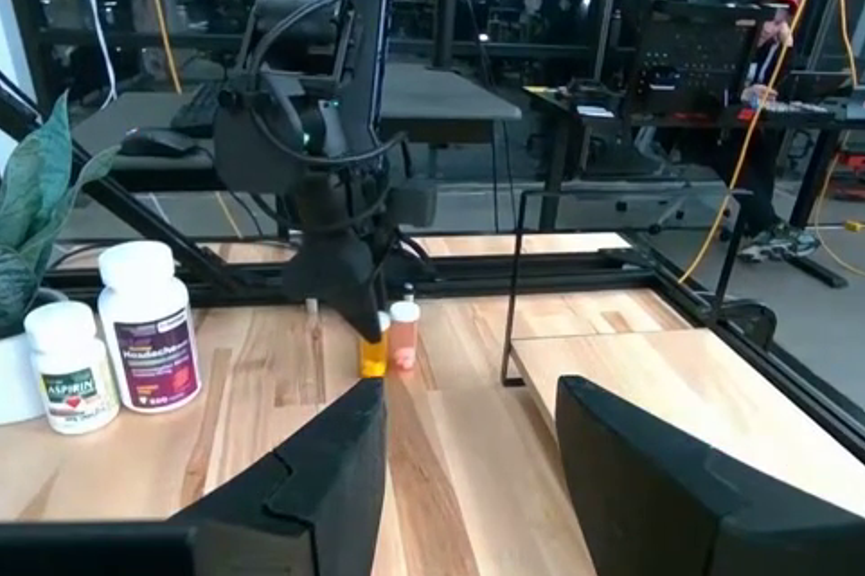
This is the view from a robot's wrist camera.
**If the image were rotated a full 360 degrees, which side would the white cap at (60, 323) be on, right or left?**
left

**If this image were projected onto a see-through screen, is the white cap at (60, 323) on the left or right for viewers on the projector's side?**
left

**If I push the small white-capped medicine bottle at (144, 299) from its left side, will it move toward the centre or away from the centre of the photo?**
toward the centre

**Which side of centre would the small white-capped medicine bottle at (144, 299) appear on in a copy of this photo wrongly mirrored left-to-right once, left or right?**
right

